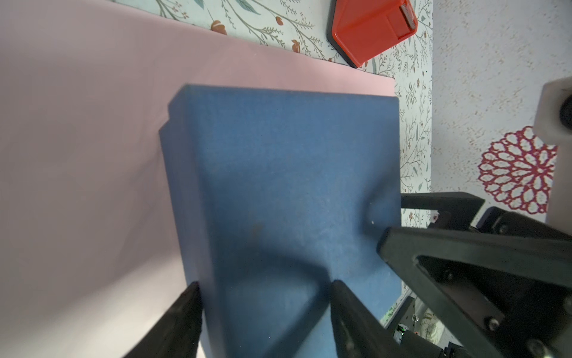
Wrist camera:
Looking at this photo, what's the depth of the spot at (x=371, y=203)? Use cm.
11.4
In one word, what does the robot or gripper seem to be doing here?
Grasping
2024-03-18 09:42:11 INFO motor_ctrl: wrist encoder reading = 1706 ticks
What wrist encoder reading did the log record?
1706 ticks
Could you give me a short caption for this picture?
Gripper at a blue box
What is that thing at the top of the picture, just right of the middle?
It is a red, angular plastic-looking object, only partly in view.
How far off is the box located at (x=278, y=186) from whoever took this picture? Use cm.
7.4
